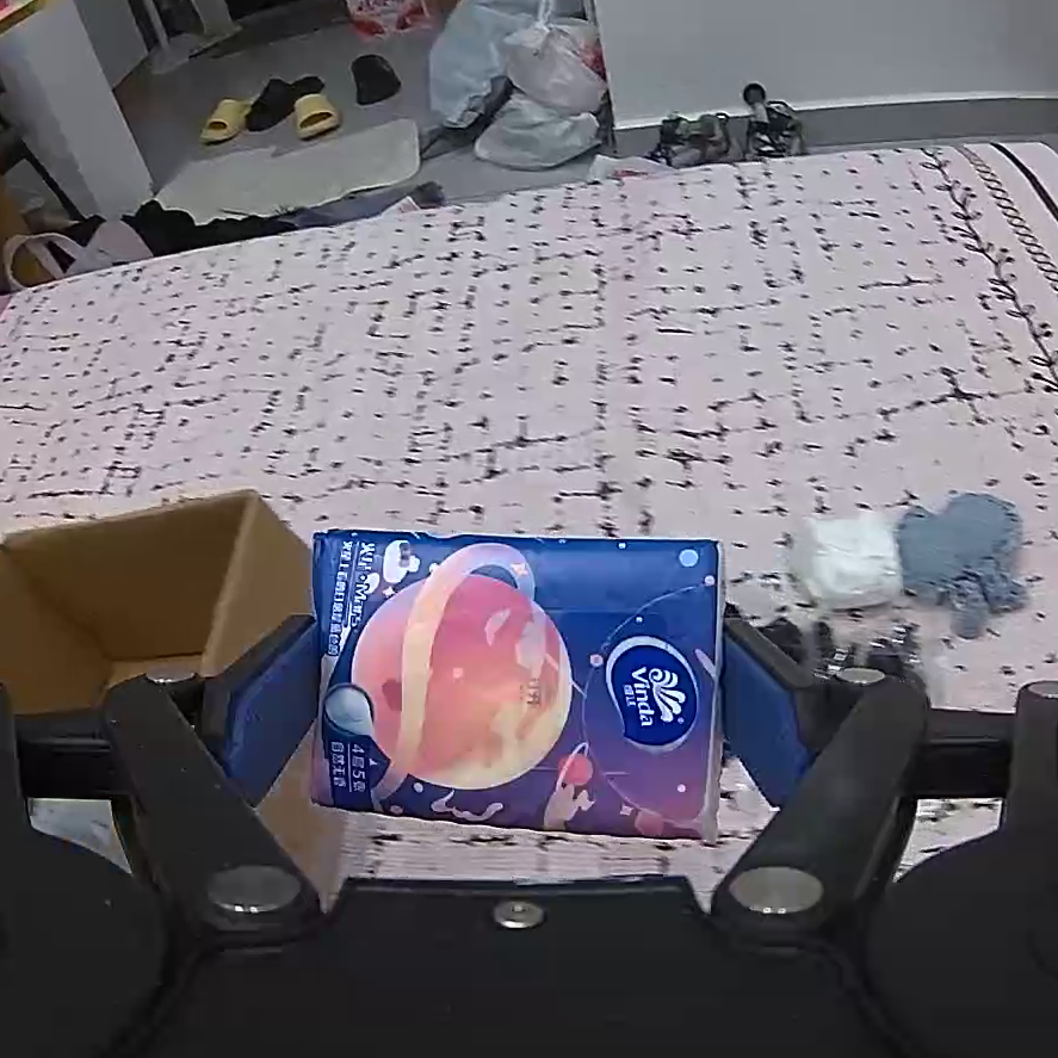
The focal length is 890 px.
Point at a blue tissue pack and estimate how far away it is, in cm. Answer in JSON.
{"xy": [494, 679], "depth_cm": 11.9}
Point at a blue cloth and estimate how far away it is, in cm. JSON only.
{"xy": [958, 556], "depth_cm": 34.3}
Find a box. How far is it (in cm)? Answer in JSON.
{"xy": [76, 610], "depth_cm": 37.6}
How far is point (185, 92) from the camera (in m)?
2.575
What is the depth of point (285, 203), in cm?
175.0
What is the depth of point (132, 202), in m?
1.899
